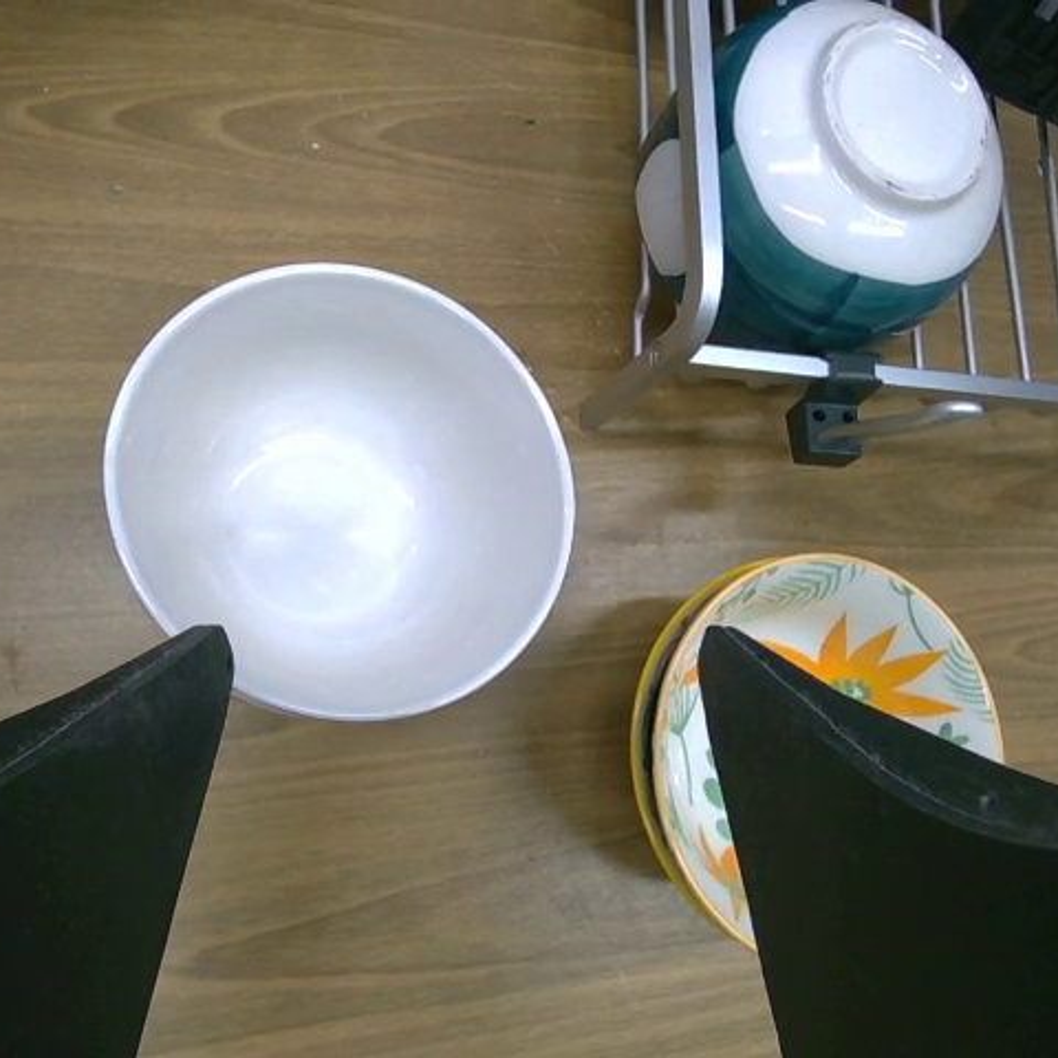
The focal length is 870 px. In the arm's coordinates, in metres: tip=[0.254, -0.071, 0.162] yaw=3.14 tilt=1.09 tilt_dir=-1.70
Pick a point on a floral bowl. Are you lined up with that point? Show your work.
Floral bowl: at (838, 616)
Where the gripper would land if it went straight down: (406, 670)
Error right in the picture: about 0.147 m
Error up in the picture: about 0.020 m
Picture right, in the arm's axes = (cos(yaw), sin(yaw)) = (cos(3.14), sin(3.14)) = (-1.000, 0.002)
Picture up, in the arm's axes = (-sin(yaw), cos(yaw)) = (-0.002, -1.000)
Move = error right * picture right + error up * picture up = 0.147 * (-1.000, 0.002) + 0.020 * (-0.002, -1.000) = (-0.147, -0.020) m
New position = tip + move = (0.254, -0.071) + (-0.147, -0.020) = (0.107, -0.091) m
Length of the move = sqrt((-0.147)^2 + (-0.020)^2) = 0.148 m
Lined up (within 0.02 m)? 0.148 >= 0.02, so no
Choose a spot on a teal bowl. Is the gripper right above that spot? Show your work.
Teal bowl: at (854, 122)
Where the gripper would land if it went straight down: (406, 670)
Error right in the picture: about 0.118 m
Error up in the picture: about 0.149 m
Picture right, in the arm's axes = (cos(yaw), sin(yaw)) = (cos(3.14), sin(3.14)) = (-1.000, 0.002)
Picture up, in the arm's axes = (-sin(yaw), cos(yaw)) = (-0.002, -1.000)
Move = error right * picture right + error up * picture up = 0.118 * (-1.000, 0.002) + 0.149 * (-0.002, -1.000) = (-0.118, -0.149) m
New position = tip + move = (0.254, -0.071) + (-0.118, -0.149) = (0.136, -0.220) m
Length of the move = sqrt((-0.118)^2 + (-0.149)^2) = 0.190 m
Lined up (within 0.02 m)? 0.190 >= 0.02, so no
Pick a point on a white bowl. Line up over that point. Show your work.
White bowl: at (340, 472)
Where the gripper would land if it went straight down: (406, 670)
Error right in the picture: about -0.016 m
Error up in the picture: about 0.062 m
Picture right, in the arm's axes = (cos(yaw), sin(yaw)) = (cos(3.14), sin(3.14)) = (-1.000, 0.002)
Picture up, in the arm's axes = (-sin(yaw), cos(yaw)) = (-0.002, -1.000)
Move = error right * picture right + error up * picture up = -0.016 * (-1.000, 0.002) + 0.062 * (-0.002, -1.000) = (0.016, -0.062) m
New position = tip + move = (0.254, -0.071) + (0.016, -0.062) = (0.270, -0.133) m
Length of the move = sqrt(0.016^2 + (-0.062)^2) = 0.064 m
Already lined up (within 0.02 m)? 0.064 >= 0.02, so no
